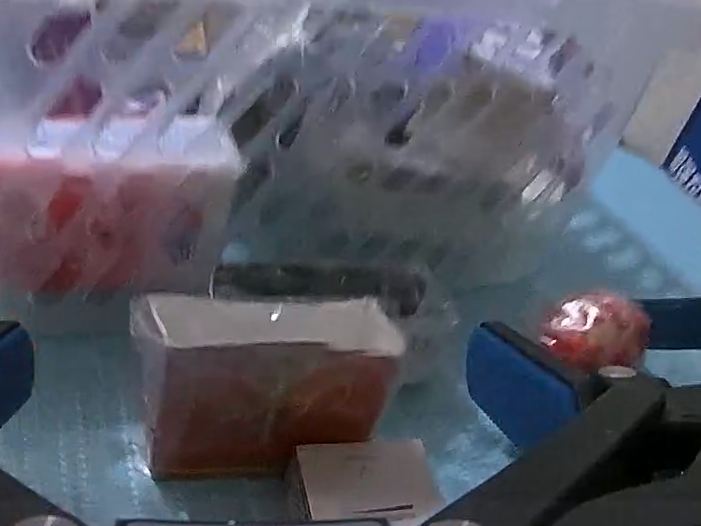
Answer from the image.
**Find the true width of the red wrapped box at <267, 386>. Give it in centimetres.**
6.1 centimetres.

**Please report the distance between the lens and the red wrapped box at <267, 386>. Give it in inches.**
6.1 inches.

